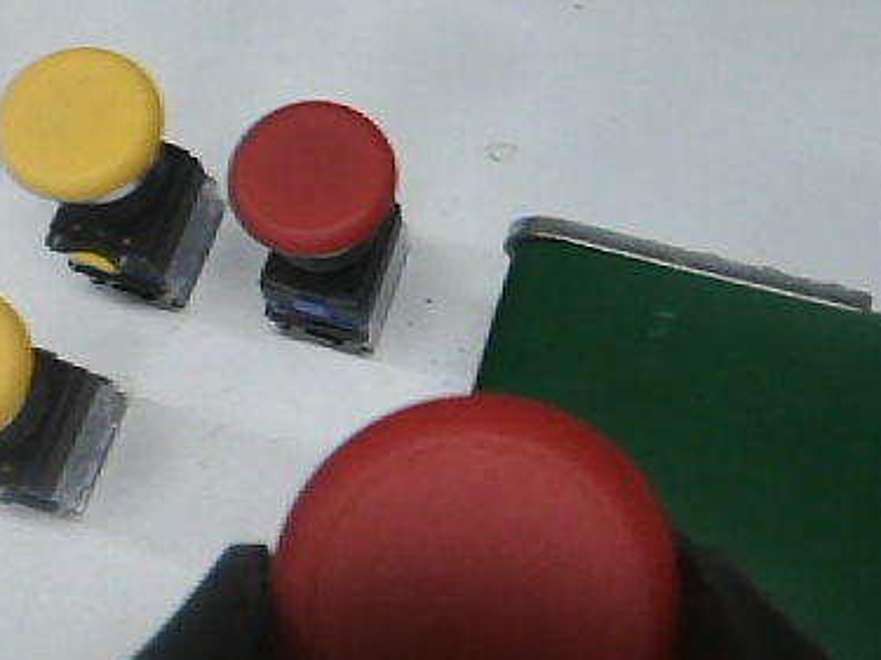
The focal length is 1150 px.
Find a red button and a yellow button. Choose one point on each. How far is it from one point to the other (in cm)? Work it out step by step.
Red button: pixel (478, 574), depth ≈ 10.6 cm
Yellow button: pixel (81, 113), depth ≈ 27.0 cm
Offset across the image ≈ 11.9 cm
Depth offset = 27.0 - 10.6 = 16.4 cm
Total distance = sqrt(offset across the image^2 + depth offset^2) = sqrt(11.9^2 + 16.4^2) = 20.3 cm
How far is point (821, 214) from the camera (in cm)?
33.6
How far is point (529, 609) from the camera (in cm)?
10.6
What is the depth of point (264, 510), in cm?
31.3
